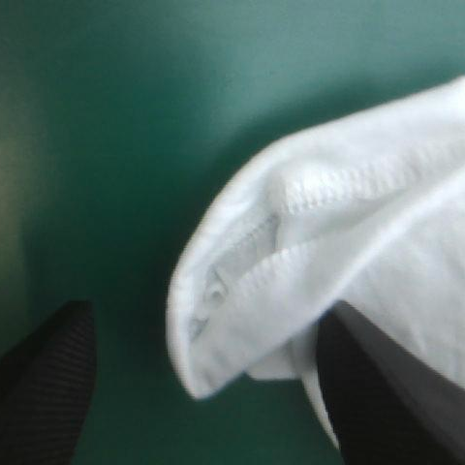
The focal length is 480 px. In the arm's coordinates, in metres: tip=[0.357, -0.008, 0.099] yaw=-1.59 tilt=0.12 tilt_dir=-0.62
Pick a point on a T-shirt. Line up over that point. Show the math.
T-shirt: at (318, 253)
Spot straight below the gripper: (211, 328)
Gap right in the picture ~ 0.028 m
Gap up in the picture ~ 0.019 m
Picture right, in the arm's axes = (cos(yaw), sin(yaw)) = (cos(-1.59), sin(-1.59)) = (-0.019, -1.000)
Picture up, in the arm's axes = (-sin(yaw), cos(yaw)) = (1.000, -0.019)
Move = gap right * picture right + gap up * picture up = 0.028 * (-0.019, -1.000) + 0.019 * (1.000, -0.019) = (0.018, -0.028) m
New position = tip + move = (0.357, -0.008) + (0.018, -0.028) = (0.375, -0.036) m
Distance to move = sqrt(0.018**2 + (-0.028)**2) = 0.033 m
Lined up before the move (within 0.02 m)? 0.033 >= 0.02, so no
